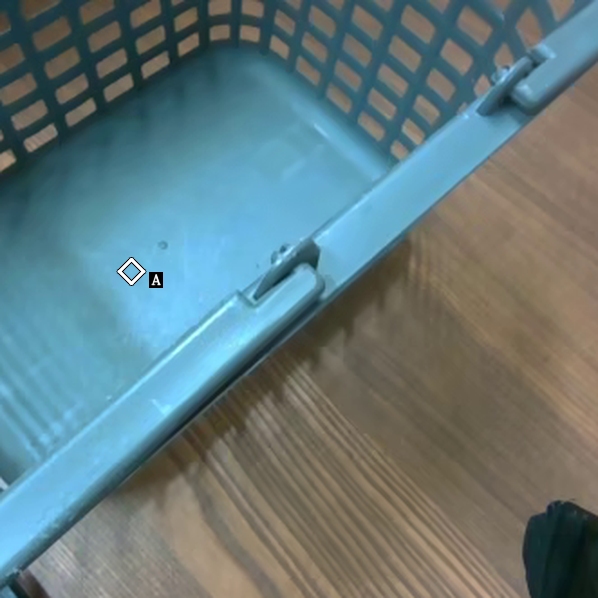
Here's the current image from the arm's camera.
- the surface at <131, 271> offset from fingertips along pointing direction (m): 0.350
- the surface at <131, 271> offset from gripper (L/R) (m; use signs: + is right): -0.099
